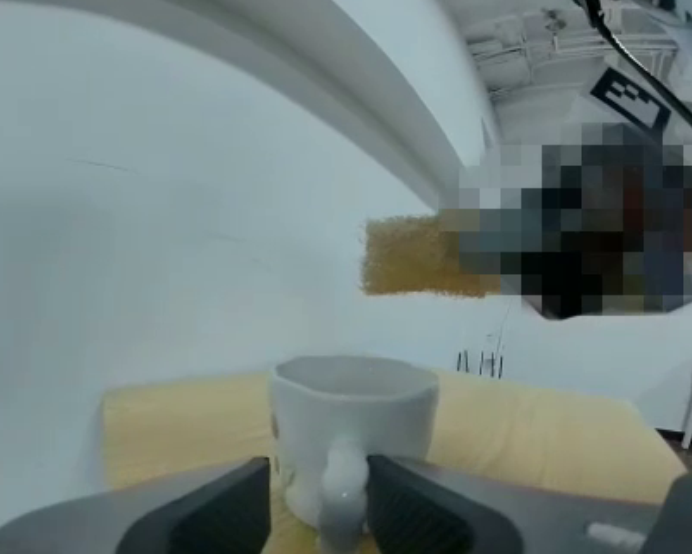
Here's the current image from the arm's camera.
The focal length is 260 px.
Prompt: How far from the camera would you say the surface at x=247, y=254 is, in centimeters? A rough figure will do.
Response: 45 cm from the camera.

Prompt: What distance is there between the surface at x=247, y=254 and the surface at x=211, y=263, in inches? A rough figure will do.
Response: Somewhere around 3 in.

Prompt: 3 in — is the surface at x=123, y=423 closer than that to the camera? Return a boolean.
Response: False

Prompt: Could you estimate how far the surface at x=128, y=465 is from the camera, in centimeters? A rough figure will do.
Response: The depth is 13 cm.

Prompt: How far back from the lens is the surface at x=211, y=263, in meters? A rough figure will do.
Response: It's 0.40 m away.

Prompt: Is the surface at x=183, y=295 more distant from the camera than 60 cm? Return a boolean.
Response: False

